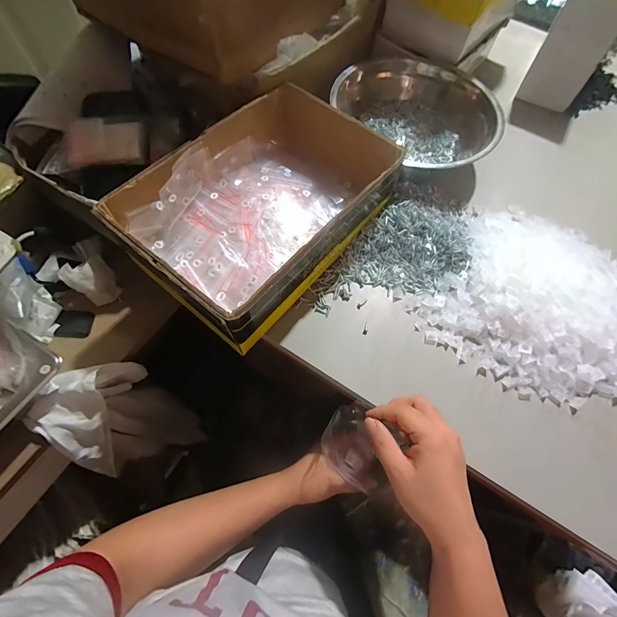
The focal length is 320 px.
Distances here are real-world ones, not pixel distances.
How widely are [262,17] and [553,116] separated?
21.38 inches

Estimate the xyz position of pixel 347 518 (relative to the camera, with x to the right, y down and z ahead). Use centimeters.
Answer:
(5.5, 29.9, 45.6)

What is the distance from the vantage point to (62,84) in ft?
1.411

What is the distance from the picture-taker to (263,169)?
45.8 centimetres

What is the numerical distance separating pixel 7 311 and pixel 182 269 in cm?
23.2

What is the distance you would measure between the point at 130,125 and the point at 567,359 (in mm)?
610

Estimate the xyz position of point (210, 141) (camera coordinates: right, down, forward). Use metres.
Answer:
(-0.123, -0.210, 0.402)

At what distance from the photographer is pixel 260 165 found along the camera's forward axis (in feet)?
1.515

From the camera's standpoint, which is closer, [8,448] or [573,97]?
[8,448]

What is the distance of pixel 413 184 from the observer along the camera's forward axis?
480 mm

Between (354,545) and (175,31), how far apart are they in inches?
26.38

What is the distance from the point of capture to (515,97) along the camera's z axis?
61.6 centimetres

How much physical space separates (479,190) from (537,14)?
583mm

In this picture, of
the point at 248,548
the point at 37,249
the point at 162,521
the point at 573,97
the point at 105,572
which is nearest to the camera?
the point at 105,572

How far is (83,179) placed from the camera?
1.336 feet

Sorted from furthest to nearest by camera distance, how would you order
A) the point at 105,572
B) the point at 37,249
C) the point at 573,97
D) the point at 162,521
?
the point at 573,97 > the point at 37,249 > the point at 162,521 > the point at 105,572

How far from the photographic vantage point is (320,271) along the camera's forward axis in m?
0.403

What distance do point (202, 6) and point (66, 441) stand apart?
1.700 feet

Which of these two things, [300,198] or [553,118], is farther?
[553,118]

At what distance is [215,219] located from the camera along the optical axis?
41.1 centimetres

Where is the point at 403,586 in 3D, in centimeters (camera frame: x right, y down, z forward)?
(12.2, 35.8, 41.3)

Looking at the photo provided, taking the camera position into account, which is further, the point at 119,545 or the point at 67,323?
the point at 67,323

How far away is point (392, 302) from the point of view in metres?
0.411
